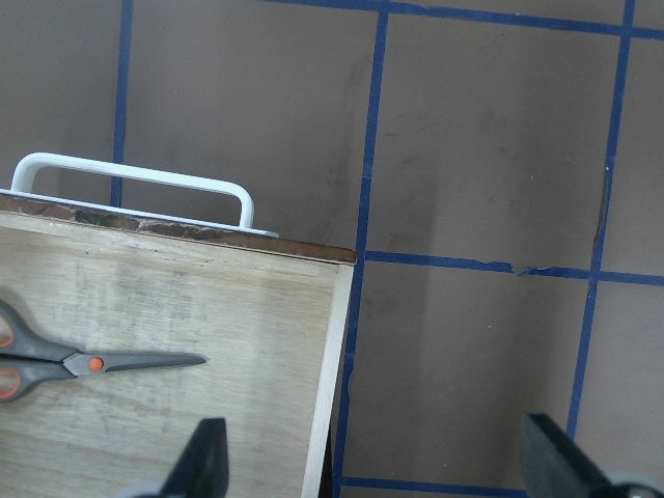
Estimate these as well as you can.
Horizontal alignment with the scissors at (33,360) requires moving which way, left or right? left
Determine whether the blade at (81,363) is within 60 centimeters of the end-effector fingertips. Yes
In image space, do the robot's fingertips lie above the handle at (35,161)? No
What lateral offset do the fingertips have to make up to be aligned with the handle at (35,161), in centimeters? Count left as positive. 21.8
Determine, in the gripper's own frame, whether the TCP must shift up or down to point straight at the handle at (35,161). up
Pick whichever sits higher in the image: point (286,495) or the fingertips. The fingertips
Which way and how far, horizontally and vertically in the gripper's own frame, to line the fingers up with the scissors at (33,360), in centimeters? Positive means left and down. 22.7, 3.8
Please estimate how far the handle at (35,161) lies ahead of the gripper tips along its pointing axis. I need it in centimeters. 18.1
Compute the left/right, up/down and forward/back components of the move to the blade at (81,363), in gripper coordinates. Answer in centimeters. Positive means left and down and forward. 19.4, 4.0, 18.1
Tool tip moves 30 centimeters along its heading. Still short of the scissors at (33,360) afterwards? No
